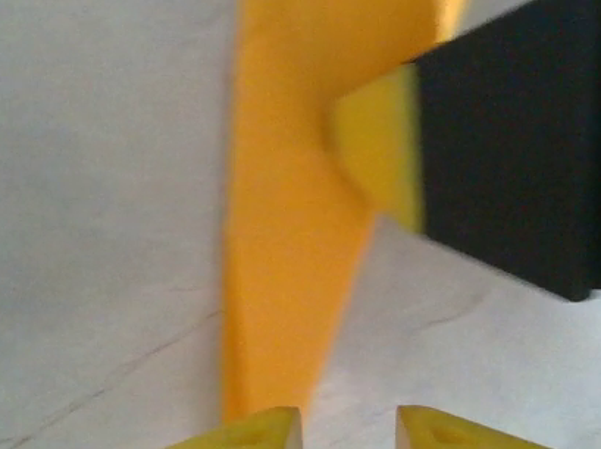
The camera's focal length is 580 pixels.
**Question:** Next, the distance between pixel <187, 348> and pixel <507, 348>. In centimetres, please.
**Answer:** Around 10.6 centimetres

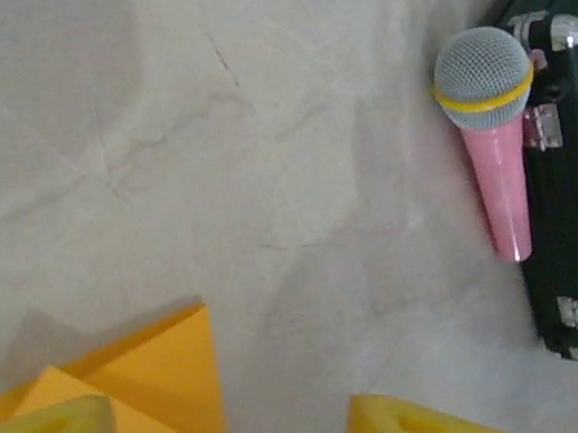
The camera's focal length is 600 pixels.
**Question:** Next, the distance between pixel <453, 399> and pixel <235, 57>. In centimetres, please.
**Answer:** Around 27.3 centimetres

